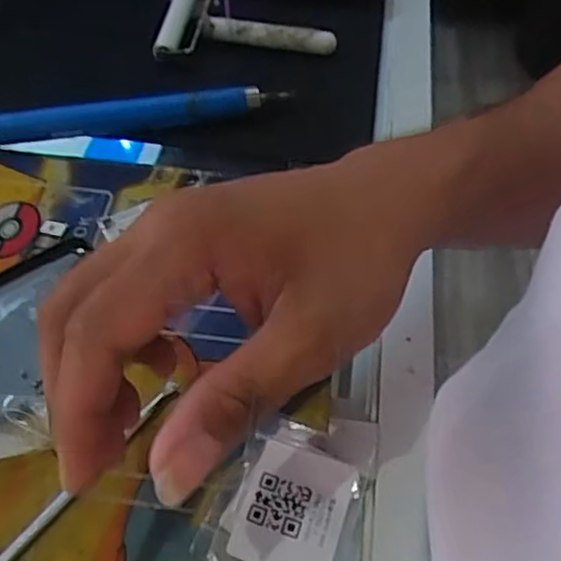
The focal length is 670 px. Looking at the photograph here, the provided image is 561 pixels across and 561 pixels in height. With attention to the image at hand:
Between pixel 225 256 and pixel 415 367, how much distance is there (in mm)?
148

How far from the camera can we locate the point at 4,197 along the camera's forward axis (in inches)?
14.62

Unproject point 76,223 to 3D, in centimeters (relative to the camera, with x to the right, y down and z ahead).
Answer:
(-11.2, -3.1, 36.6)

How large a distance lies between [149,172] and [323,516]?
22.3 centimetres

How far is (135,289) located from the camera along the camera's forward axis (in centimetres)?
19.9

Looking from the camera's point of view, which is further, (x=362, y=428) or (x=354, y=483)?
(x=362, y=428)

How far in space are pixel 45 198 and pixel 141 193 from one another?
0.173 ft

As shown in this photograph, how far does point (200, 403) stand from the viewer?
0.191 metres

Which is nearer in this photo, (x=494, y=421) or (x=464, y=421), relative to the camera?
(x=494, y=421)

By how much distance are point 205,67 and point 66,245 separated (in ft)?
0.631

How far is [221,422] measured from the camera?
0.193 m

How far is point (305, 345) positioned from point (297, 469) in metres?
0.098

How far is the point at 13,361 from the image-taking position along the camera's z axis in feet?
1.004

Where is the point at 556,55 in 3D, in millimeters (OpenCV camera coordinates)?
(1008, -823, 2494)

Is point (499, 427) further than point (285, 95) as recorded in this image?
No

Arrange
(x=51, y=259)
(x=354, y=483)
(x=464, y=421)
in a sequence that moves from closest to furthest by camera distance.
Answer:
(x=464, y=421) < (x=354, y=483) < (x=51, y=259)

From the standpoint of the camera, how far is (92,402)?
0.655 feet

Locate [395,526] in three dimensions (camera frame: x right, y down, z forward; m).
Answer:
(0.046, 0.098, 0.268)

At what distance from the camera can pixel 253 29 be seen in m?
0.461

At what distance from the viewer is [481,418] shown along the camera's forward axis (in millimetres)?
232

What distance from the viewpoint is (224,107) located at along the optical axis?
0.416m

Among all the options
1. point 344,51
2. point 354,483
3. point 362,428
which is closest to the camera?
point 354,483

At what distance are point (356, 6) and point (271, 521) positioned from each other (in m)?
0.390
